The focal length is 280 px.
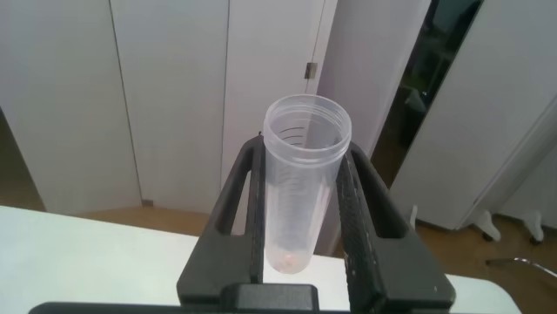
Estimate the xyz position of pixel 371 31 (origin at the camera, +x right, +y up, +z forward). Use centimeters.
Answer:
(27.7, 37.4, 82.1)

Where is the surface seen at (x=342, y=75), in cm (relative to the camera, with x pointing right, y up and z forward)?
(21.8, 27.8, 92.9)

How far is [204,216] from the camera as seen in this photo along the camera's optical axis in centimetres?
144.8

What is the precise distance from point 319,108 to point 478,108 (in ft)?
4.368

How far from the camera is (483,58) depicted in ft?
3.470

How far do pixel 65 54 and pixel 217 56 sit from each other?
52.7 centimetres

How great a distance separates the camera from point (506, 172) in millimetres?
1297

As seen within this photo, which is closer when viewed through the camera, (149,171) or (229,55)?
(229,55)

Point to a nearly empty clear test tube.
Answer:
(304, 174)

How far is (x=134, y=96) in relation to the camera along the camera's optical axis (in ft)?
3.671

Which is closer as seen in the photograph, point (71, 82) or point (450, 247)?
point (71, 82)

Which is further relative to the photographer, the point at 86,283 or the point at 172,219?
the point at 172,219

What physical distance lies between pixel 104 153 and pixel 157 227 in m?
0.415

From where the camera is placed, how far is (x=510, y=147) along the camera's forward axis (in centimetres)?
120.8

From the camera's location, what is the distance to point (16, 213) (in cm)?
44.7

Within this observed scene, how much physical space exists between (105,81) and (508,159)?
1712 millimetres

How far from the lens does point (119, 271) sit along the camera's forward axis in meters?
0.392

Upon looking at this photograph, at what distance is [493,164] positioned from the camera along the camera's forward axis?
1.266 meters
